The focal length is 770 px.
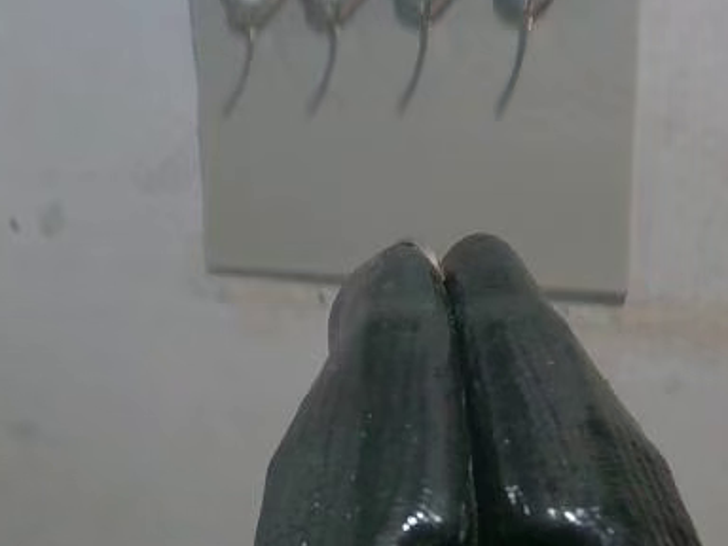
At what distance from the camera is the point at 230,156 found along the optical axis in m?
0.533

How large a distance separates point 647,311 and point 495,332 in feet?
1.369

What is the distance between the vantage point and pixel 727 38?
1.365 feet

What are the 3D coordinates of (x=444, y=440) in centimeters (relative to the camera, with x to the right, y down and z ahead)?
(0.7, 1.3, 6.3)

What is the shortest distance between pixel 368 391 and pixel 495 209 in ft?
1.372

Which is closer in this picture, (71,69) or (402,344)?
(402,344)

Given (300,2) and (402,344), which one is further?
(300,2)

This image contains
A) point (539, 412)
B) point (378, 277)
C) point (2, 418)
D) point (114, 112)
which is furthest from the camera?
point (2, 418)

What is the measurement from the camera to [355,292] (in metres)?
0.084

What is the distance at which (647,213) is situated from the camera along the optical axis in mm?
447

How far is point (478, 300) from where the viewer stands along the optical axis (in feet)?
0.259

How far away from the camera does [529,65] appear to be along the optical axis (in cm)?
44.8

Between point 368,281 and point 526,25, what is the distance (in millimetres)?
399

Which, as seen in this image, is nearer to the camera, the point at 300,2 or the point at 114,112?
the point at 300,2

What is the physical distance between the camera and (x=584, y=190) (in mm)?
454

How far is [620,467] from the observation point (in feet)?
0.201

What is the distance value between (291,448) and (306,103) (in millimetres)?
455

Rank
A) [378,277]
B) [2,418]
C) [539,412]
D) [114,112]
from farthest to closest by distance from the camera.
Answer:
[2,418] > [114,112] > [378,277] > [539,412]

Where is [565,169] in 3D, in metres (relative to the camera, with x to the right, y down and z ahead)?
(0.121, -0.062, 0.455)

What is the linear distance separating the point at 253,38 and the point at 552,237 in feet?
0.776

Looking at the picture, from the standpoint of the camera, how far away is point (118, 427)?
62.3 cm

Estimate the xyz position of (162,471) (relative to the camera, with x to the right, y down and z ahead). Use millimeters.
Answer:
(-160, 156, 616)
